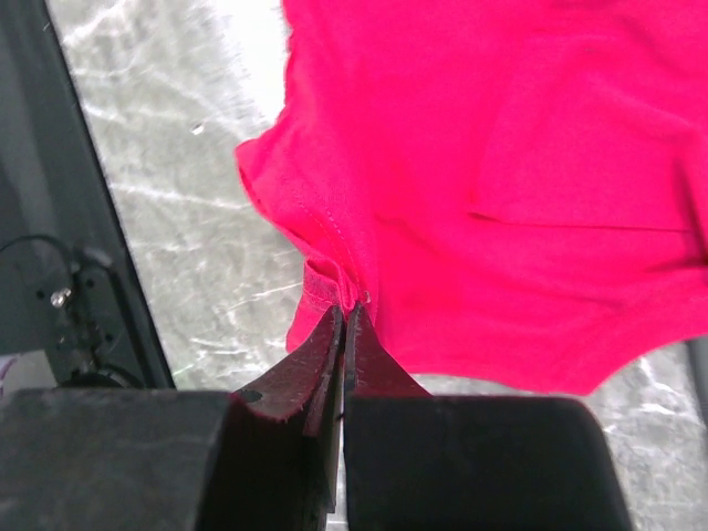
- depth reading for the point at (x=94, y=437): 3.2 centimetres.
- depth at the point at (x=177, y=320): 30.7 centimetres.
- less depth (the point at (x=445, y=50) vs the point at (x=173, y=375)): The point at (x=445, y=50).
